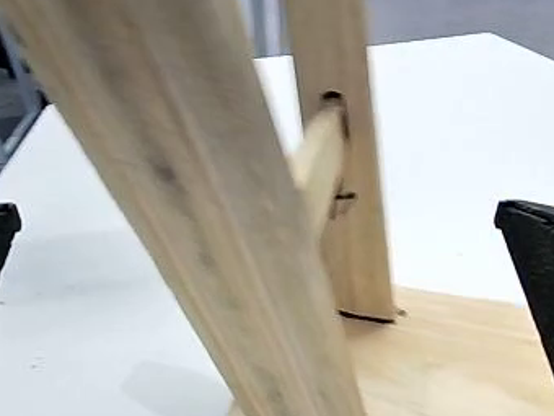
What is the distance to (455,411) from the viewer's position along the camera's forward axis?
0.222 metres

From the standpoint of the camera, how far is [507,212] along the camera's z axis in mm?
98

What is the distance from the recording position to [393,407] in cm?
22.7

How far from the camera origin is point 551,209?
93 mm

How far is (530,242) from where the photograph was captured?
0.299 ft
